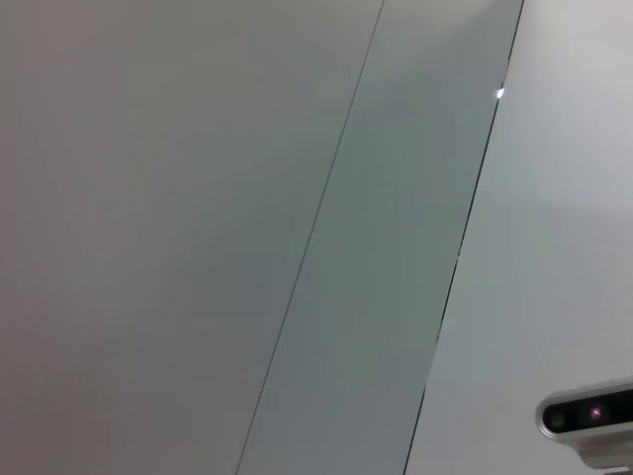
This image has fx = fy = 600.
In this picture, how far from the camera is the point at (485, 362)? Use centimetres. Just the number.
87.2
Say the depth of the point at (472, 374). Use centimetres. Just the number.
87.5
Which one is deeper in the image, the point at (472, 51) or the point at (68, 171)?
point at (472, 51)
Which one is more in the foreground, the point at (556, 212) or the point at (83, 323)?
point at (83, 323)
